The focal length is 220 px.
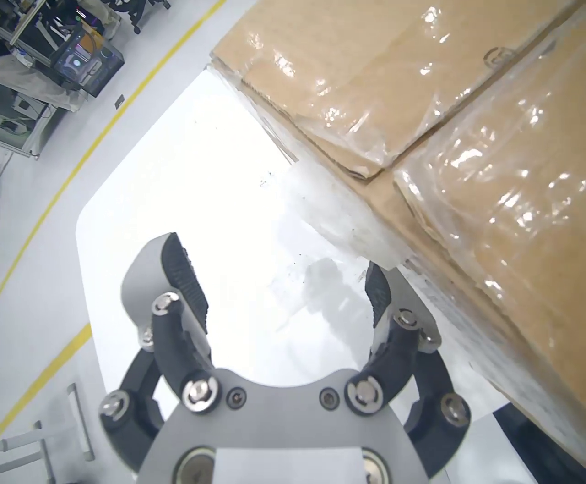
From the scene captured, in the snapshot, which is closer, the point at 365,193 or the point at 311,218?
the point at 365,193

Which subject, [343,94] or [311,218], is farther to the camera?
[311,218]

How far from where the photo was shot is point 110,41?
2034mm

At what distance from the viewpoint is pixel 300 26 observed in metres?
0.09

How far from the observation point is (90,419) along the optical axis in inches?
46.58

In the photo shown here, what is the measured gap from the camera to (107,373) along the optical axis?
1.086ft

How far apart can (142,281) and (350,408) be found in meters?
0.08

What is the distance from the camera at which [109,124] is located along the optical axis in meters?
1.68

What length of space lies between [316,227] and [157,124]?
0.38m

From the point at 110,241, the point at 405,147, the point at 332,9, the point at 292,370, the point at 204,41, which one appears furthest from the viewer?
the point at 204,41

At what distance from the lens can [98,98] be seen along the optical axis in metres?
1.86

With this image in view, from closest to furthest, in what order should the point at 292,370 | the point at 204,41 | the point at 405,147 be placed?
the point at 405,147, the point at 292,370, the point at 204,41

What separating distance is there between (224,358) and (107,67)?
9.066ft

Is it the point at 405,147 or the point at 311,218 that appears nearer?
the point at 405,147

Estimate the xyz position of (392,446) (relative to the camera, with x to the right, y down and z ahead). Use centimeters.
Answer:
(2.6, 5.0, 5.0)

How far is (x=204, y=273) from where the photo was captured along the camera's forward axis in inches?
11.63

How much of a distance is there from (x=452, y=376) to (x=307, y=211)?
20.5 centimetres

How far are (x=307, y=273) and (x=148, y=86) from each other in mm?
2078

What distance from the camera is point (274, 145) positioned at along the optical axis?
0.29m

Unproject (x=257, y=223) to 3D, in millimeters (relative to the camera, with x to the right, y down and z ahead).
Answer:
(-34, -26, 277)

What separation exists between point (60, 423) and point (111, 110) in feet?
7.79

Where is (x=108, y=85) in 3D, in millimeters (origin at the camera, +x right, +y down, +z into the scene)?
(-1603, -1434, 1835)

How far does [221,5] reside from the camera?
1.42 metres
